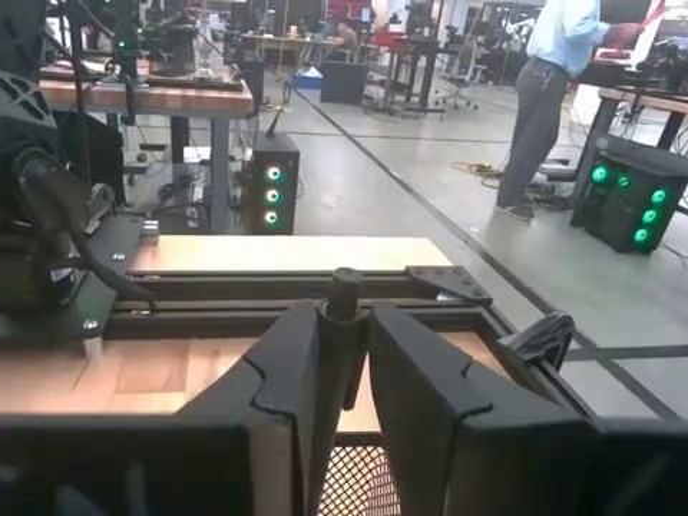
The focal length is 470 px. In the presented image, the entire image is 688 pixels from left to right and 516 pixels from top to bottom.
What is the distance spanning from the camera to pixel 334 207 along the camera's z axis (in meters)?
2.864

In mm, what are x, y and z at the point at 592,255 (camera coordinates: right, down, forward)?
(1384, -12, 2745)

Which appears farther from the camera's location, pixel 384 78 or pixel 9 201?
pixel 384 78

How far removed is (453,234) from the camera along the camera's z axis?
2.792 meters

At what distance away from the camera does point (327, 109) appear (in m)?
4.787

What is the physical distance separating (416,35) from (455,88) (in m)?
0.712

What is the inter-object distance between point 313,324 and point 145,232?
1.390ft

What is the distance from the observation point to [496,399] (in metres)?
0.067

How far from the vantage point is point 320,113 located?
15.247ft

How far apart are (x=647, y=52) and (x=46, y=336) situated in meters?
3.679

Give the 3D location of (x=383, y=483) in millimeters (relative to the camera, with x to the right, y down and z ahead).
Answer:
(20, 120, 248)

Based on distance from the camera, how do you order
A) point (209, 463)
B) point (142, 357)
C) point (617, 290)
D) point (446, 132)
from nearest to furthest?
point (209, 463) → point (142, 357) → point (617, 290) → point (446, 132)

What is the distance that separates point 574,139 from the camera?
4.113m

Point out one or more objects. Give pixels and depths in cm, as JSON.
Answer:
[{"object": "thin dark pen", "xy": [344, 294], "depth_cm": 9.6}]

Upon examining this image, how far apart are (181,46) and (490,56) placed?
3695 millimetres

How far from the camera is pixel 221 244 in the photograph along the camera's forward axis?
0.475m

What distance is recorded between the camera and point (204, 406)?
59mm

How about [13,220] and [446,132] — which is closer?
[13,220]
